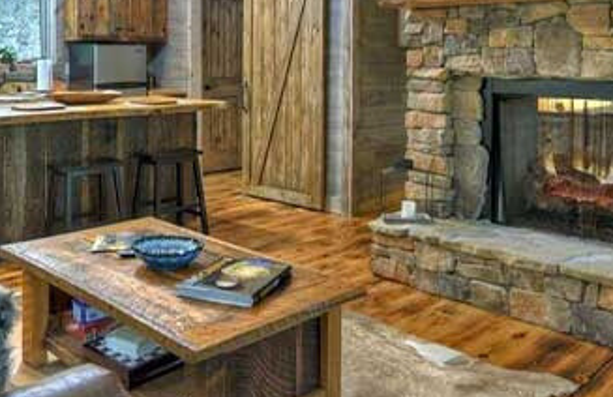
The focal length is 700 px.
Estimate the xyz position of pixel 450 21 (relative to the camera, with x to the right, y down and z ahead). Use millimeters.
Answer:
(842, -1047, 4039)

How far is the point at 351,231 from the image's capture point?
210 inches

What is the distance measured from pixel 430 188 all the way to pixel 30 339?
7.95 ft

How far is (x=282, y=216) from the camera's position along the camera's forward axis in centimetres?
579

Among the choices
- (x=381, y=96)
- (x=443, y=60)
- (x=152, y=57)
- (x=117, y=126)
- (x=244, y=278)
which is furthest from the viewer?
(x=152, y=57)

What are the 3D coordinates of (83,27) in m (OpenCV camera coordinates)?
(-2.25, -1.72, 6.73)

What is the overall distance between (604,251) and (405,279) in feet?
3.48

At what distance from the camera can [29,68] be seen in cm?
671

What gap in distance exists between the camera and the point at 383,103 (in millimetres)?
5941

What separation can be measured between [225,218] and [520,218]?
2.41 m

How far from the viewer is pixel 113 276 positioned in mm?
2538

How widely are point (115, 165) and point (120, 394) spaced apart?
11.0 feet

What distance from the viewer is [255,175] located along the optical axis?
21.3ft

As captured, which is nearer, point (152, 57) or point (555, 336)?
point (555, 336)

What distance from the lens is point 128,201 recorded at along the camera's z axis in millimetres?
5111

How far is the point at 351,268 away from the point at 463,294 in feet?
2.62

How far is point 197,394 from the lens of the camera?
216 centimetres

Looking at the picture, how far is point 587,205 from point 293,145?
2716 millimetres

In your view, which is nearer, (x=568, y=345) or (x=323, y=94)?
(x=568, y=345)

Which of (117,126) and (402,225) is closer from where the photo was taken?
(402,225)

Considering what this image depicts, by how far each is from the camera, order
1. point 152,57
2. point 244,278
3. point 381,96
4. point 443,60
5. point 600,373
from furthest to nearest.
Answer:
point 152,57 > point 381,96 > point 443,60 > point 600,373 > point 244,278

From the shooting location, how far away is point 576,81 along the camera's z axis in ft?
12.1

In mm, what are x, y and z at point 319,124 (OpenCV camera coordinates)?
(101, -640, 5872)
